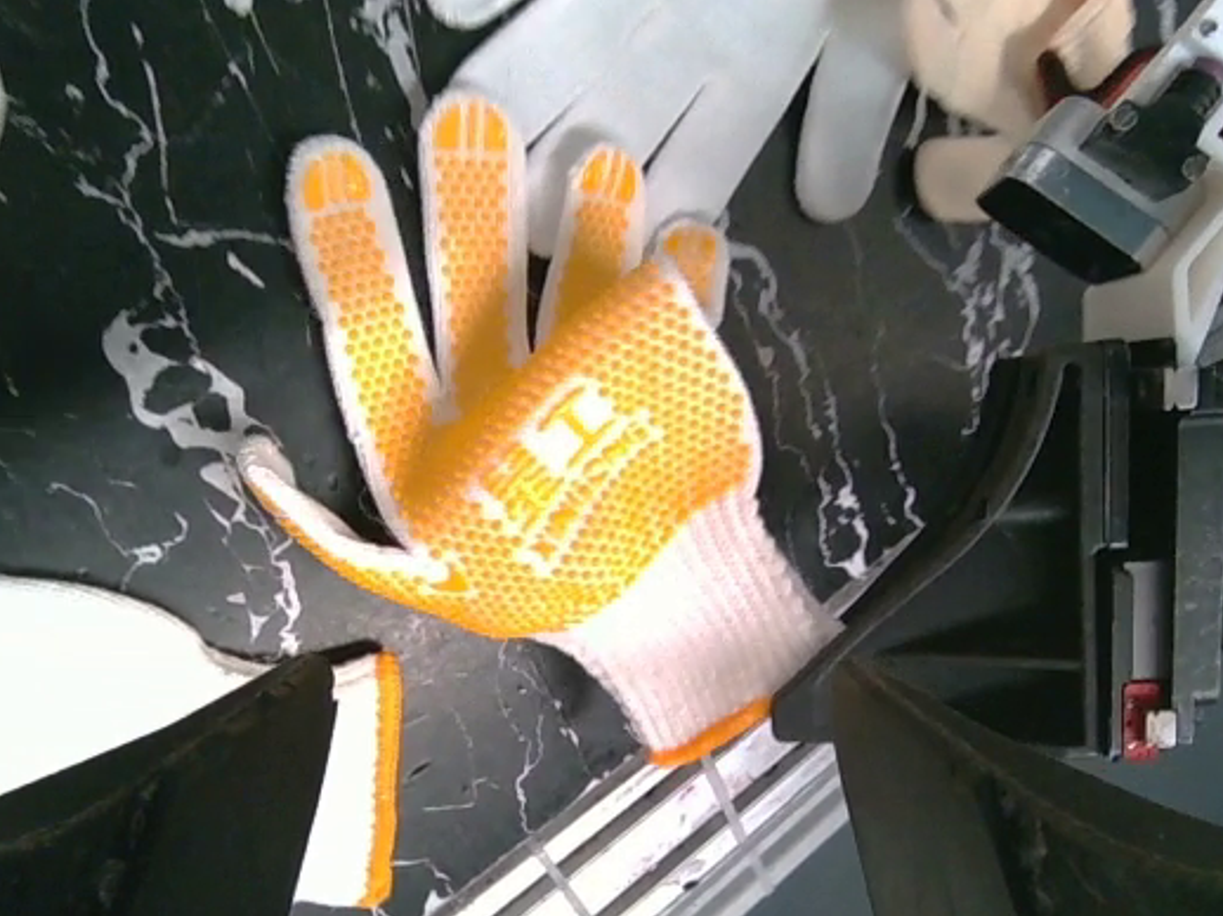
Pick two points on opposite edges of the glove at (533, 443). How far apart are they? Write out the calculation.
Actual span ≈ 10.6 cm
Endpoints: (434, 613), (639, 265)
Apparent span = √((639 - 434)² + (613 - 265)²) = 404 px
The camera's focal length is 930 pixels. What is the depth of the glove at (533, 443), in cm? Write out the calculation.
Distance from the camera = focal length × actual span / apparent span = 930 × 10.6 / 404 = 24.4 cm
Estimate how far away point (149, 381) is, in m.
0.233
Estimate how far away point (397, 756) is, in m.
0.276
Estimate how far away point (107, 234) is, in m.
0.222
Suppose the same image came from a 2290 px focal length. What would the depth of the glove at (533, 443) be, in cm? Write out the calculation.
Distance from the camera = focal length × actual span / apparent span = 2290 × 10.6 / 404 = 60.1 cm
